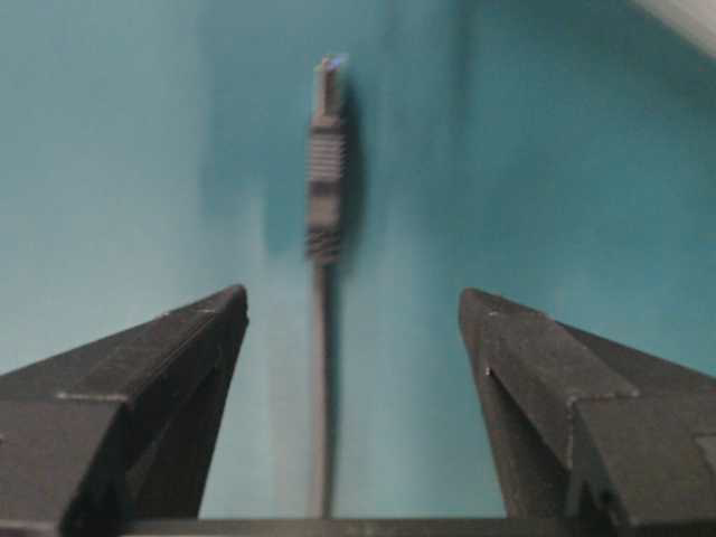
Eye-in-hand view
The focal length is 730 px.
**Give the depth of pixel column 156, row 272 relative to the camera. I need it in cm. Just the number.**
18.5

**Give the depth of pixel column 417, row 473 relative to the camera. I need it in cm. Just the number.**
20.5

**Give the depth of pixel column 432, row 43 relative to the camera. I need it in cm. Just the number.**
16.4

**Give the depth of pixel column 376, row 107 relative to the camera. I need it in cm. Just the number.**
17.0

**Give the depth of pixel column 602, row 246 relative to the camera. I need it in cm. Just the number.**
18.0

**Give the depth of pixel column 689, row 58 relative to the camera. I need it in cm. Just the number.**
16.4

